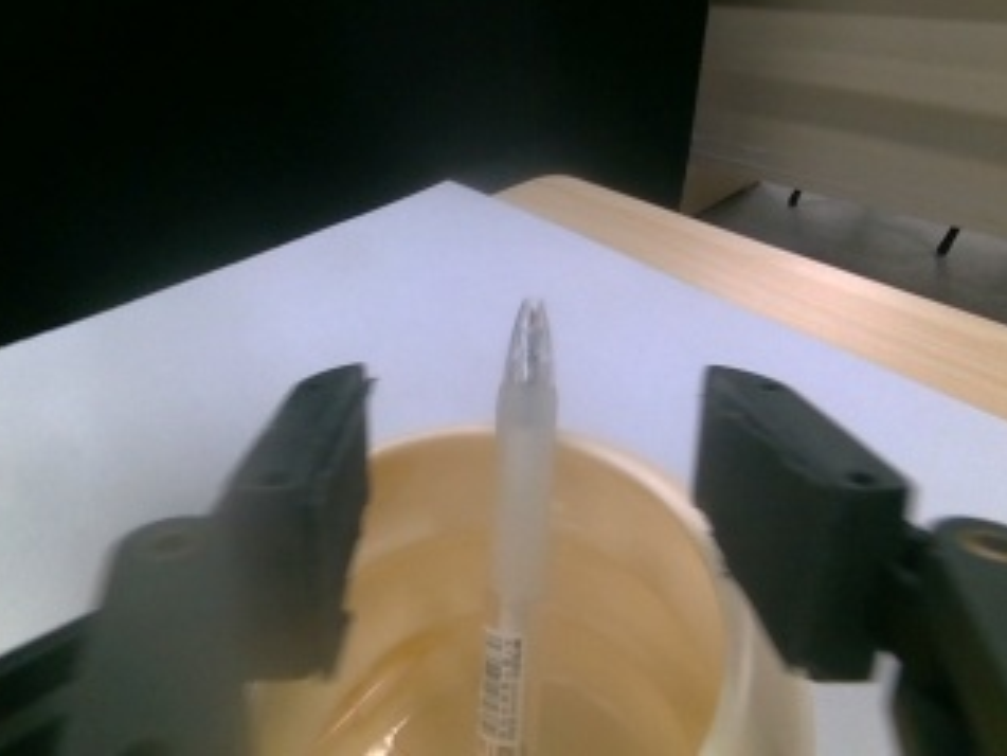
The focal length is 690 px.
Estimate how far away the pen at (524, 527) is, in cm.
13.5
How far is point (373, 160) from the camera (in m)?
0.879
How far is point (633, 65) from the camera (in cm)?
107.3
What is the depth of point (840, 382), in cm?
28.7
